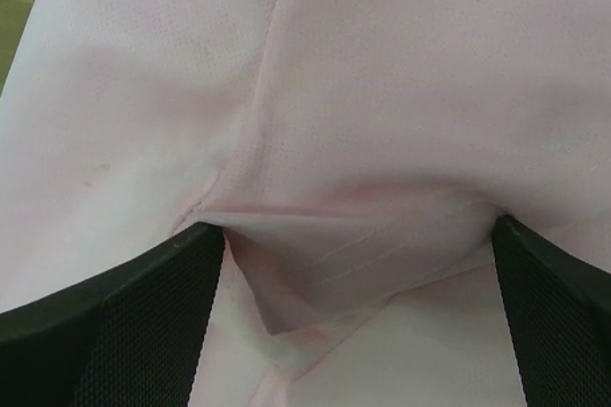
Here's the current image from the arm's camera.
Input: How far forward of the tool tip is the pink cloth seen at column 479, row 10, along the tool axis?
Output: Roughly 3.6 cm ahead of the tips.
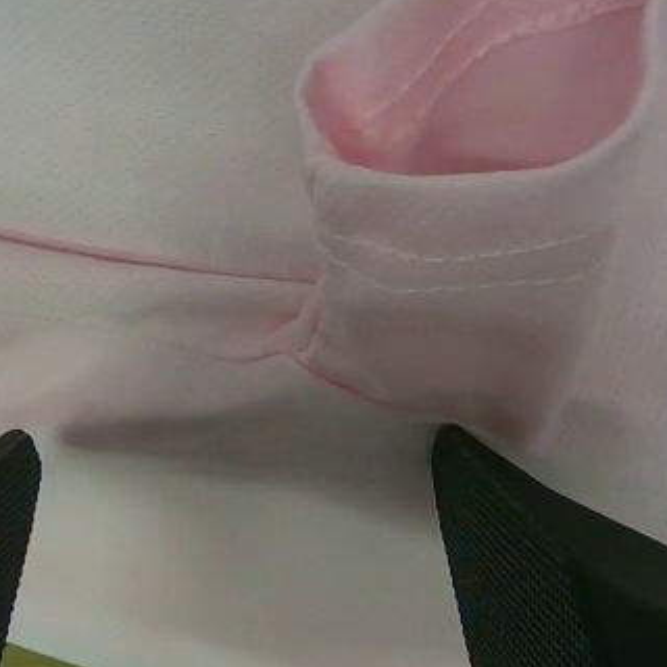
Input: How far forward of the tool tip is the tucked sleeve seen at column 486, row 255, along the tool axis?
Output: Roughly 0.8 cm ahead of the tips.
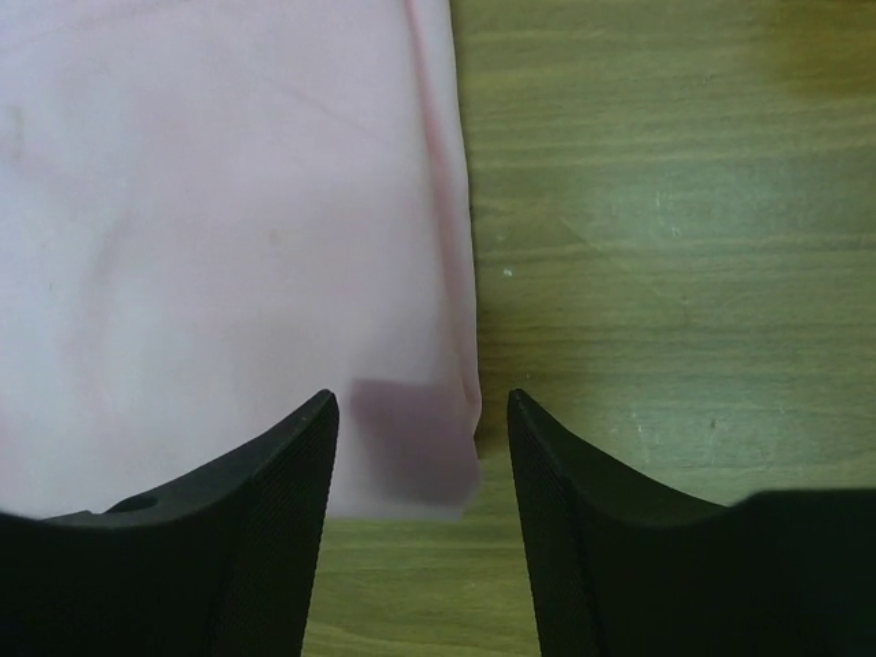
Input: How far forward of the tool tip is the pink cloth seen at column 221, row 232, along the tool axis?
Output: Roughly 6.5 cm ahead of the tips.
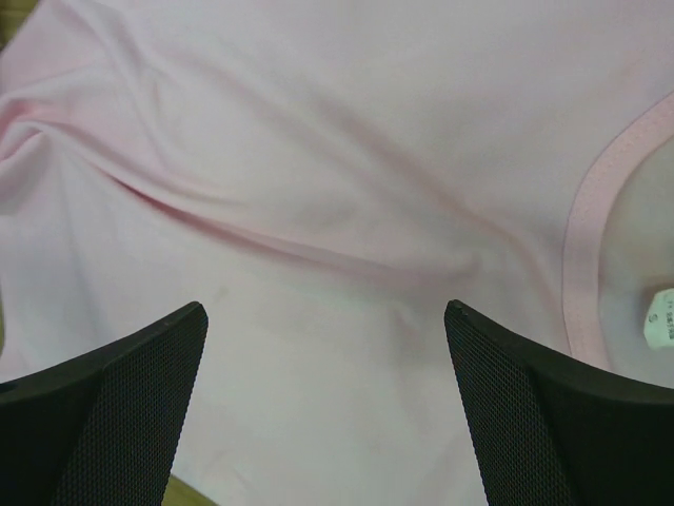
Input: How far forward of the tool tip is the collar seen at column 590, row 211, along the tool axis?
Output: Roughly 4.9 cm ahead of the tips.
